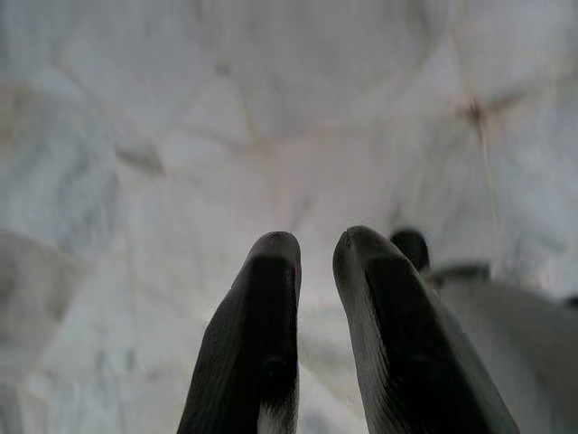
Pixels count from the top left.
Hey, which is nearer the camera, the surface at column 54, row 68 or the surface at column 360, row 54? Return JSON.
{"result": "surface at column 360, row 54"}
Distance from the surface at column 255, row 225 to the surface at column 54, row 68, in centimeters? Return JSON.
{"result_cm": 61.5}
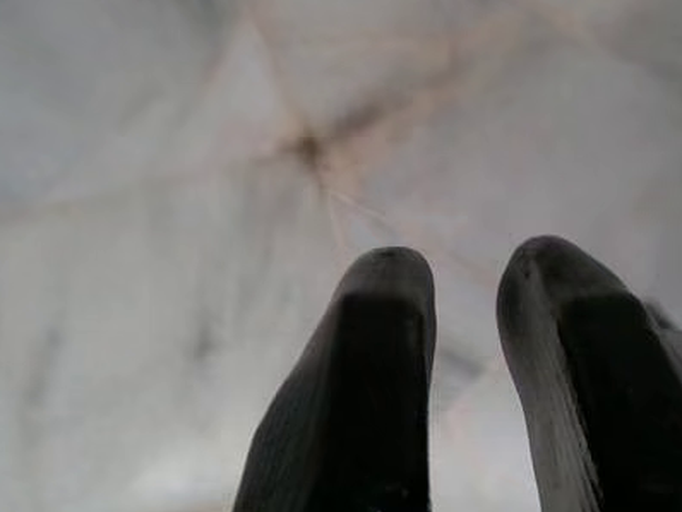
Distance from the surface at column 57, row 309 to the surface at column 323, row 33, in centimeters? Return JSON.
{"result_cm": 40.5}
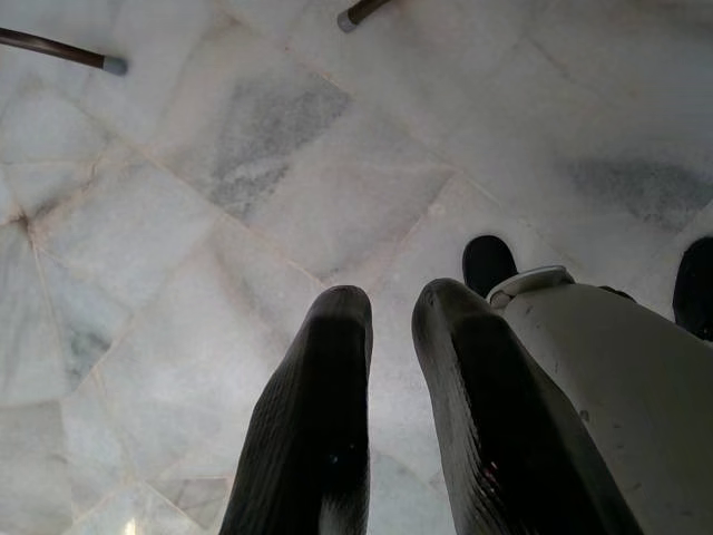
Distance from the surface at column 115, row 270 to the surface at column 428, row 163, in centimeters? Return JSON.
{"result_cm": 54.4}
